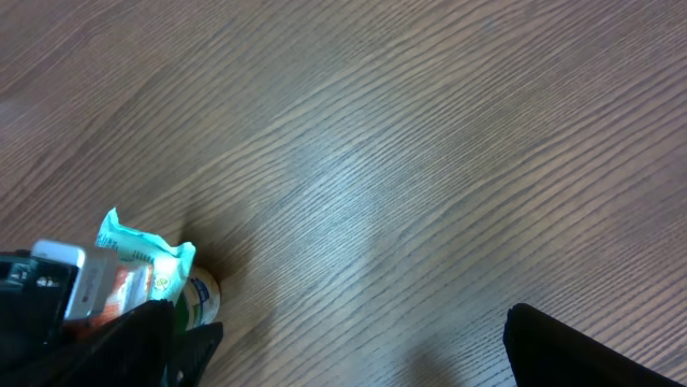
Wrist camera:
the green packet along-axis offset from fingertips (cm) ... 13.3
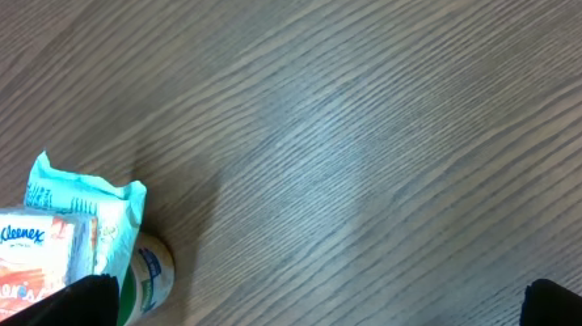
the green packet along-axis offset from fingertips (cm) ... 14.5
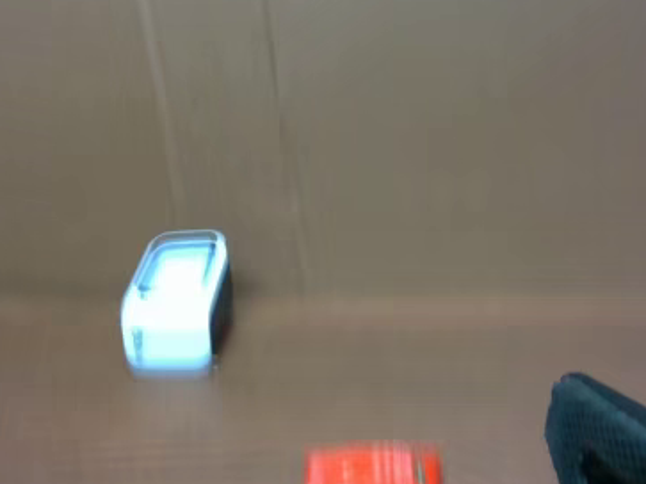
the red pack along-axis offset from fingertips (cm) ... 16.2
